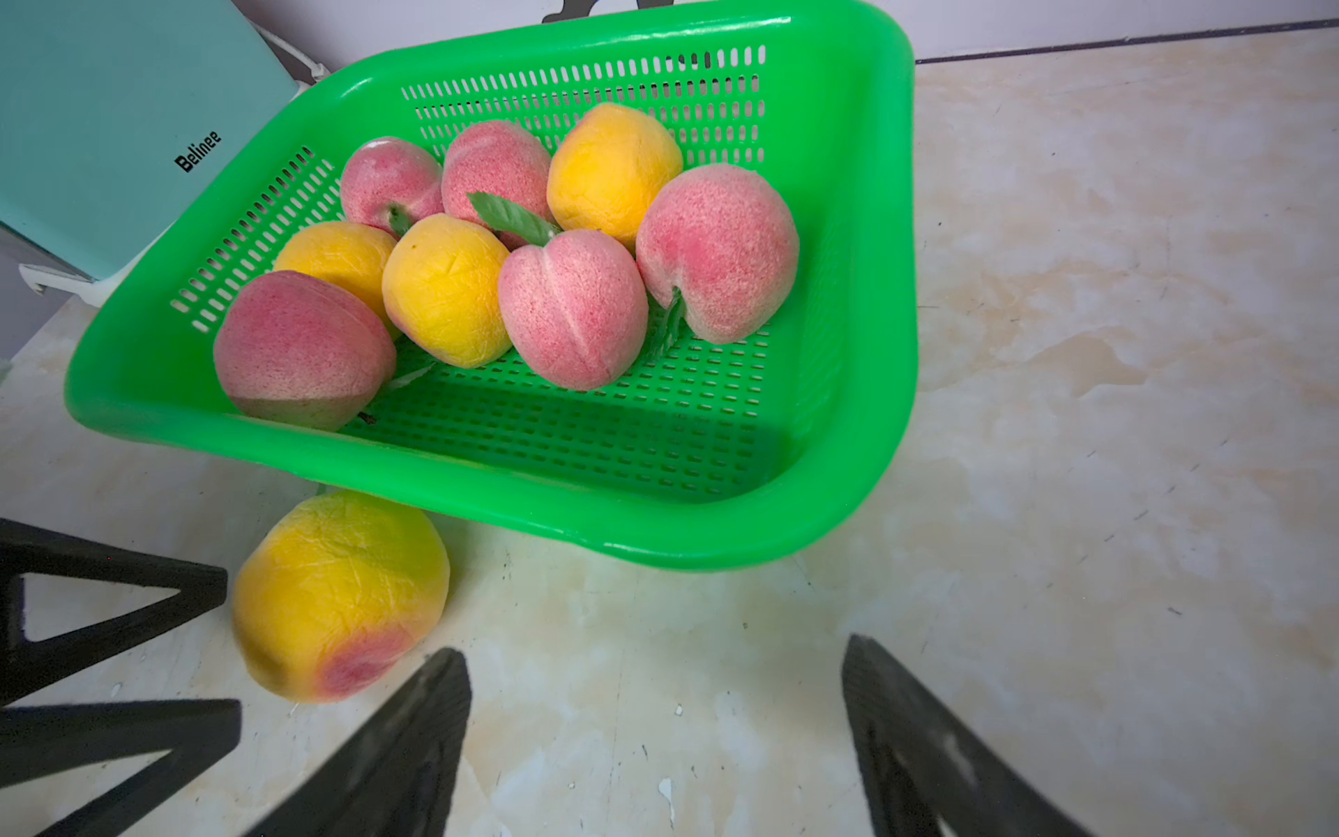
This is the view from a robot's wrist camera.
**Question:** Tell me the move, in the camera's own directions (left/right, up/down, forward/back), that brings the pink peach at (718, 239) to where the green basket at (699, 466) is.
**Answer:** 6 mm to the left; 97 mm down; 24 mm forward

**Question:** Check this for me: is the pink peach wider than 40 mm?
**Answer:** yes

